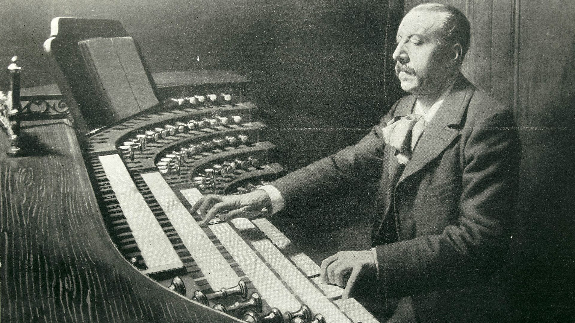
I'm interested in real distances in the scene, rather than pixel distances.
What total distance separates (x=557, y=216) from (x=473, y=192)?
1.21ft

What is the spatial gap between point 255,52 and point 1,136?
1.25 metres

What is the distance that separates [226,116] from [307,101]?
2.35 ft

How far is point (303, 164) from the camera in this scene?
1.91 metres

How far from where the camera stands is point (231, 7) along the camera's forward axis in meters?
2.05

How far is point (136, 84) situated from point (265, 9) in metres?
0.91

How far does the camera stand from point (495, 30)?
1.47 meters

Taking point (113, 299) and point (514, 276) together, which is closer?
point (113, 299)

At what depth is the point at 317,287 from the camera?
4.67 ft

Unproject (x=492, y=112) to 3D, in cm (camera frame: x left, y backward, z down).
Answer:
(-63, -142, -15)

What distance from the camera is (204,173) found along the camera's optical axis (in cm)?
221

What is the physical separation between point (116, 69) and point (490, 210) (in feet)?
6.41

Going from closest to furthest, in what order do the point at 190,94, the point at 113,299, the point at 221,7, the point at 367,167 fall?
the point at 113,299 < the point at 367,167 < the point at 221,7 < the point at 190,94

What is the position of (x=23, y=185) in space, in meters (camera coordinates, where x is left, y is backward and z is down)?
(0.89, -1.56, 0.08)

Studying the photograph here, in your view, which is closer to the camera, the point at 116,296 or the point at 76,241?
the point at 116,296

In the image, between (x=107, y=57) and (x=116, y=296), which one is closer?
(x=116, y=296)

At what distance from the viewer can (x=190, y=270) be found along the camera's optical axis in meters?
1.35

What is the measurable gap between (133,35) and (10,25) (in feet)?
1.72

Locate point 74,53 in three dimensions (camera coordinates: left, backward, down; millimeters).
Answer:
(1081, -2334, -547)

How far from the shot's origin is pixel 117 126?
2.45 m

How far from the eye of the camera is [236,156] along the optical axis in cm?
224

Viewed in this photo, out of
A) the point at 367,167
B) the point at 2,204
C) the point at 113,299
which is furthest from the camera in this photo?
the point at 367,167

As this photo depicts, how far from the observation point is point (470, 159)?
1405 millimetres
